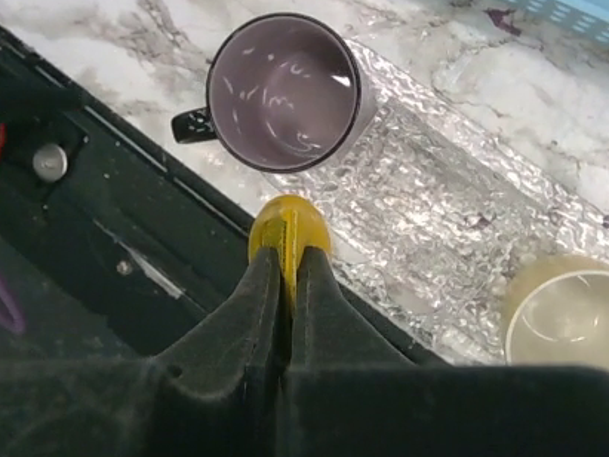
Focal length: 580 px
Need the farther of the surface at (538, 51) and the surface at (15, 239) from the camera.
The more distant is the surface at (15, 239).
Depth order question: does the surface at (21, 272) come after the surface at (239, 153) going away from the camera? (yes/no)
yes
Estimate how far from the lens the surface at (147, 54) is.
About 0.433 metres.
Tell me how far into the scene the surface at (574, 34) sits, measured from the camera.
0.358 metres.
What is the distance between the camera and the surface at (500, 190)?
It's about 0.381 metres away.
